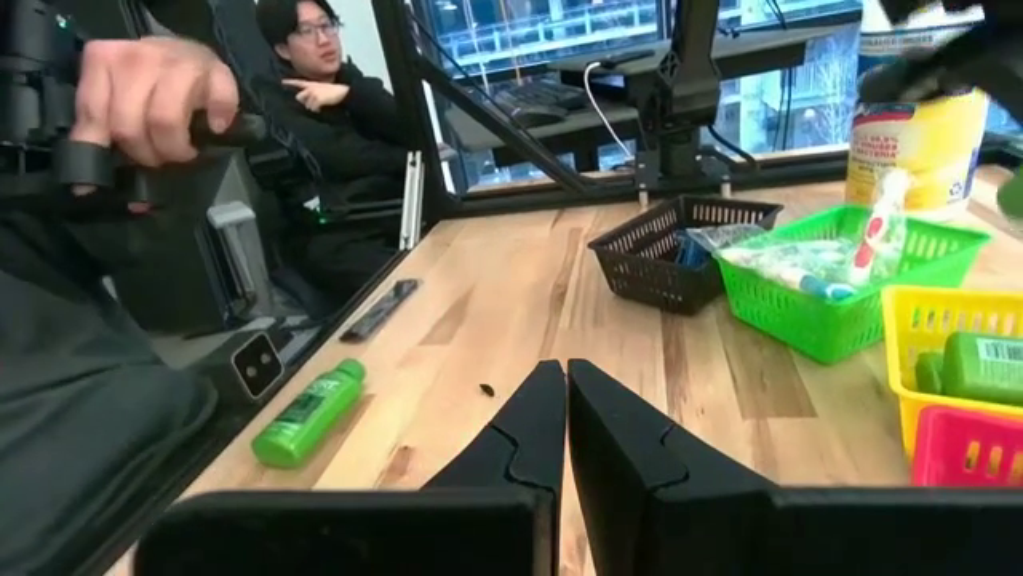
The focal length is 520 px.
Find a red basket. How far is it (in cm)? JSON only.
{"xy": [967, 453], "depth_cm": 20.4}
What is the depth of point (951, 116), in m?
0.47
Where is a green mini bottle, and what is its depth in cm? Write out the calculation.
Pixel: (290, 439)
Endpoints: (264, 465), (363, 366)
Span in pixels = √((363 − 264)² + (465 − 366)²) = 140 px
Real span ≈ 9.8 cm
Distance = focal length × real span / span in pixels = 520 × 9.8 / 140 = 36.4 cm
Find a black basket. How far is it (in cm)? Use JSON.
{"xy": [627, 261], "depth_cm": 45.7}
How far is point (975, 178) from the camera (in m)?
0.60
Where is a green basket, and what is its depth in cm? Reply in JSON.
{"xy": [825, 328], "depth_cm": 33.6}
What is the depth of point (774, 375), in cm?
35.2
